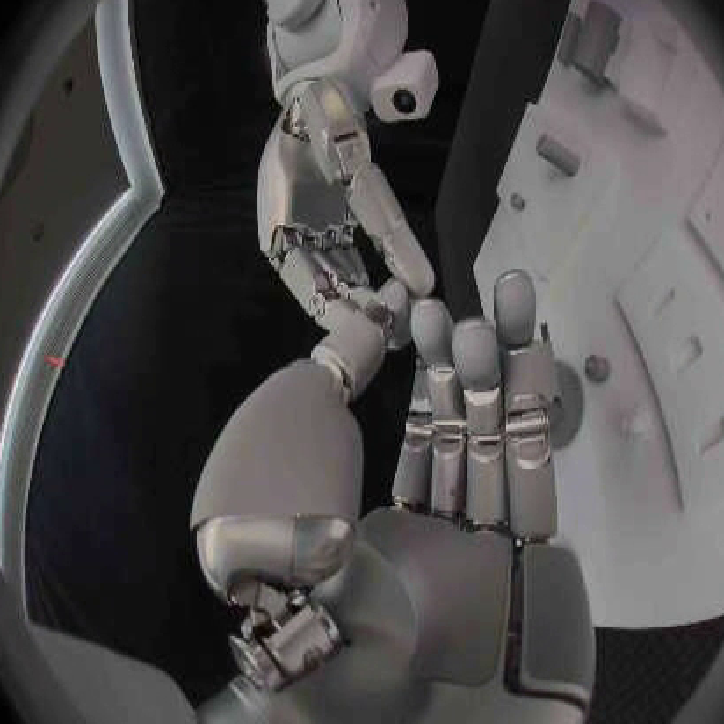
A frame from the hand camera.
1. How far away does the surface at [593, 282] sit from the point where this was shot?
Approximately 4.8 inches
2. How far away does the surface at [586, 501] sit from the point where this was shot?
Approximately 4.3 inches
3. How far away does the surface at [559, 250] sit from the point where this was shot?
Approximately 6.1 inches
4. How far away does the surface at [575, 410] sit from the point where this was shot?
Approximately 5.1 inches
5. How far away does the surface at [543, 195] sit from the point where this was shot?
Approximately 6.4 inches
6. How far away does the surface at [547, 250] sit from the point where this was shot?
Approximately 6.7 inches
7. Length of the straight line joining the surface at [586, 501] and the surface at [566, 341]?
Approximately 4.1 inches
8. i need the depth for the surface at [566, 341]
Approximately 5.9 inches
